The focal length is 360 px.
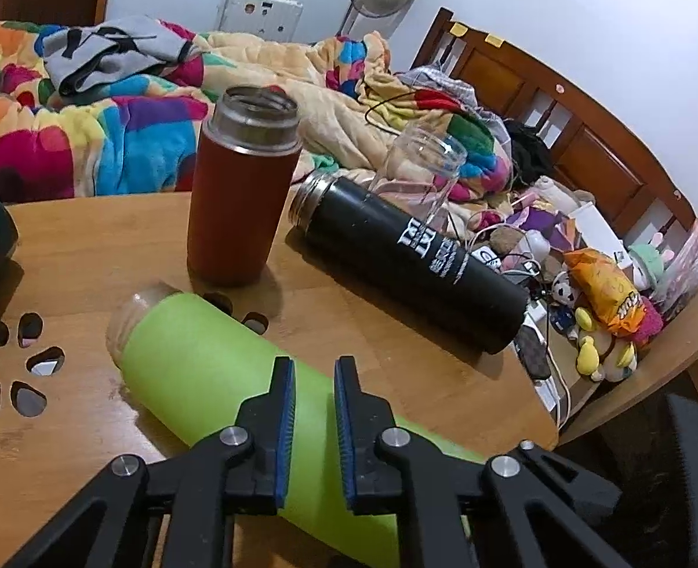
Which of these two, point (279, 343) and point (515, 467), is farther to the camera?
point (279, 343)

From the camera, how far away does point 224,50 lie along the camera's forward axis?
32.06 inches

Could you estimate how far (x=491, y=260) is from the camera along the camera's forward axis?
794mm

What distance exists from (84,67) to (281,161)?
601 millimetres

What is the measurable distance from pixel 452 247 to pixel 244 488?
0.242 metres

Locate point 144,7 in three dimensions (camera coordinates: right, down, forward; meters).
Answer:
(-1.063, -1.501, 1.242)

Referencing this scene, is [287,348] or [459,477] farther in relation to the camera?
[287,348]

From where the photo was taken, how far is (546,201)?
3.111 ft

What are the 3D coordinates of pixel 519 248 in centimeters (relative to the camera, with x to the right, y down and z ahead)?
(39.6, -7.9, 75.4)

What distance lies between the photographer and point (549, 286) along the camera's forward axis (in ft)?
2.625

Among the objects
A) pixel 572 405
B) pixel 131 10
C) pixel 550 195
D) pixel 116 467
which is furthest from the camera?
pixel 131 10

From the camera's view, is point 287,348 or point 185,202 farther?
point 185,202

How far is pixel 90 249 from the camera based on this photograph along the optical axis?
211mm

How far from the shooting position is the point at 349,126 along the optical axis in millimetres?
634

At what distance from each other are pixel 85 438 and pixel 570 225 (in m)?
1.134

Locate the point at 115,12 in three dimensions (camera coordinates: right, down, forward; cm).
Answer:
(-120.5, -146.6, 116.9)

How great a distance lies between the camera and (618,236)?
3.096 feet

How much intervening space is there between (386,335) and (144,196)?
23.8cm

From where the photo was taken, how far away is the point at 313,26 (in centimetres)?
177.8

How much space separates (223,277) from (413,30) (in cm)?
190.3

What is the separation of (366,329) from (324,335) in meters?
0.037

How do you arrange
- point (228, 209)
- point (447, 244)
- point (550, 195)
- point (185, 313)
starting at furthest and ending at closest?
point (550, 195) → point (447, 244) → point (228, 209) → point (185, 313)

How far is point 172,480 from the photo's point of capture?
65 mm
